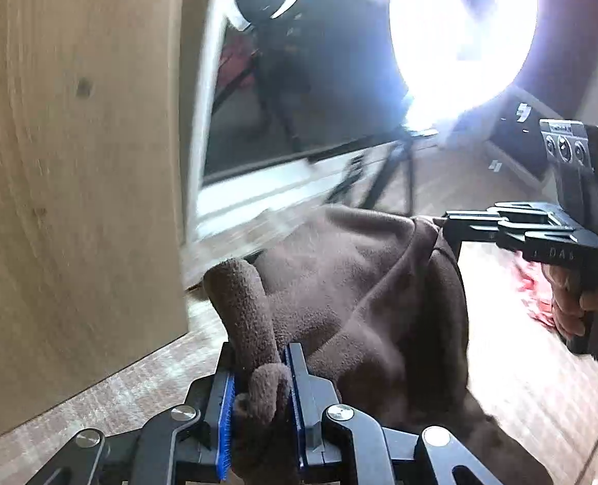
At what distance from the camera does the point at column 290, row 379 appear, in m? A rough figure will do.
0.09
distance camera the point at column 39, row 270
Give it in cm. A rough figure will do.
13
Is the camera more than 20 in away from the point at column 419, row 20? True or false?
false
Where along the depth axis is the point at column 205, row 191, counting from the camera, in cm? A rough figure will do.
37
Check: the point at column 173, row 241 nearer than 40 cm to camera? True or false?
true
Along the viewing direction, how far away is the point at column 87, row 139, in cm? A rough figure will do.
13
